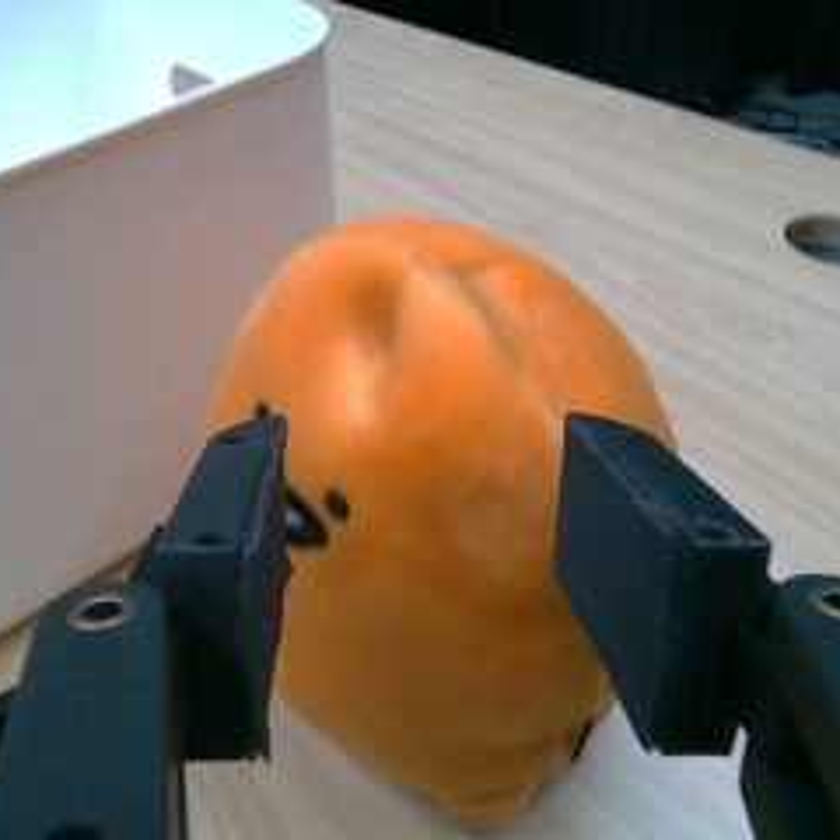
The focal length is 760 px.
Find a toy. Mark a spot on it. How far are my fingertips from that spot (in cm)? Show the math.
Where the fingertips would meet: pixel (419, 464), depth ≈ 11.2 cm
Toy: pixel (442, 526), depth ≈ 12.7 cm
Ahead = object depth - fingertip depth = 12.7 - 11.2 = 1.5 cm
Right of the fingertips ≈ 0.5 cm
Down from the fingertips ≈ 1.1 cm
Distance = √(ahead² + right² + down²) = √(1.5² + 0.5² + 1.1²) = 1.9 cm
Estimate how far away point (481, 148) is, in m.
0.48
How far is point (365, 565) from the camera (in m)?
0.14
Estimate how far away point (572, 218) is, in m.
0.41
